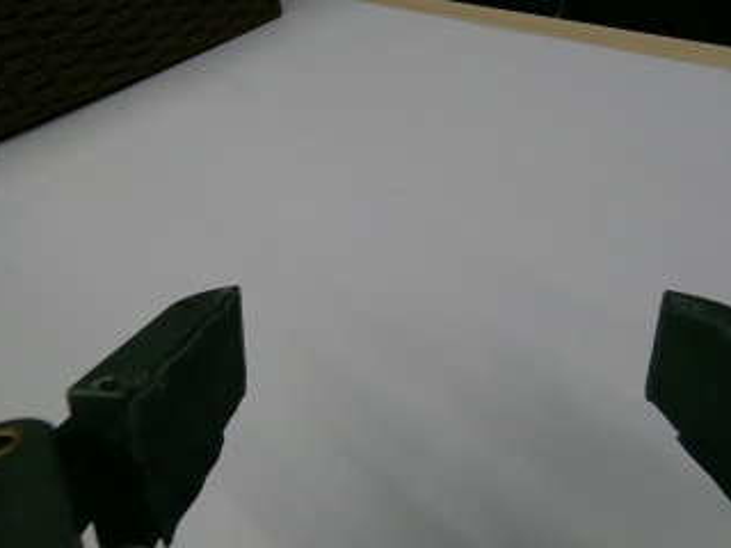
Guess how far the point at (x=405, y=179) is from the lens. Approx. 29 cm
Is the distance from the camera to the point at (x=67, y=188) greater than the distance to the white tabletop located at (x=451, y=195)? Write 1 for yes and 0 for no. 1
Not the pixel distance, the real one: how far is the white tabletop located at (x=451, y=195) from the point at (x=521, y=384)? Approx. 12 cm
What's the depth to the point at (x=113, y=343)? Approx. 23 cm
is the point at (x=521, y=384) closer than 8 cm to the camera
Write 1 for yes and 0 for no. 0
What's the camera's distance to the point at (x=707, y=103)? Approx. 31 cm
